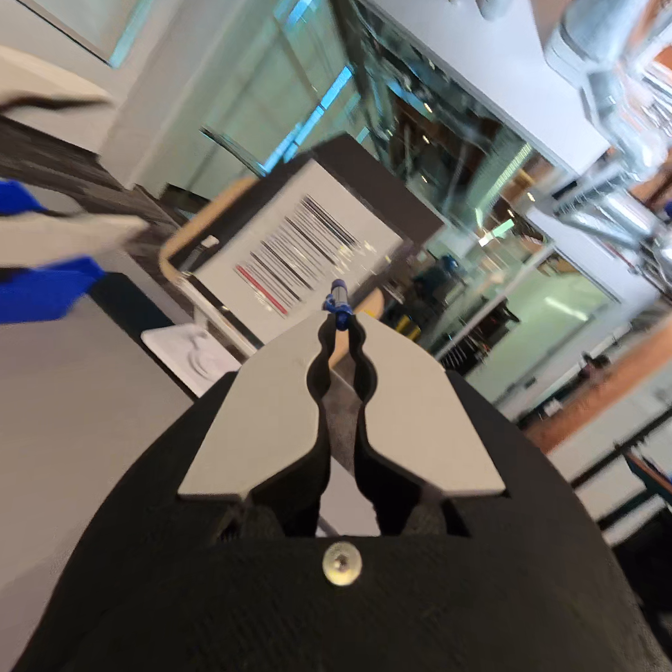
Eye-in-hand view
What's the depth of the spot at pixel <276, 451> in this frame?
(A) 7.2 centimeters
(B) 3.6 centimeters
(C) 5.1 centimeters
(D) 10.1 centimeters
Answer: (A)
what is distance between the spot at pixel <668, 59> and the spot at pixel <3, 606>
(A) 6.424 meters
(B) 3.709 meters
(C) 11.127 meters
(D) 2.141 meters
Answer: (B)
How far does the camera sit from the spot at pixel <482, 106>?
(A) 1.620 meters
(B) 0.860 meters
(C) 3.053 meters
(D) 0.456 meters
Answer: (C)
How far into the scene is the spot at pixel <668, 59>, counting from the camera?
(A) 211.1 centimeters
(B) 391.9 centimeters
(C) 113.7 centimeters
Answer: (A)
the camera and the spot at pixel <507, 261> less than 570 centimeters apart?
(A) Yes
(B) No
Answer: (A)
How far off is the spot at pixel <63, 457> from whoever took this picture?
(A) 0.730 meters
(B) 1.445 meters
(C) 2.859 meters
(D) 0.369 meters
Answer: (D)
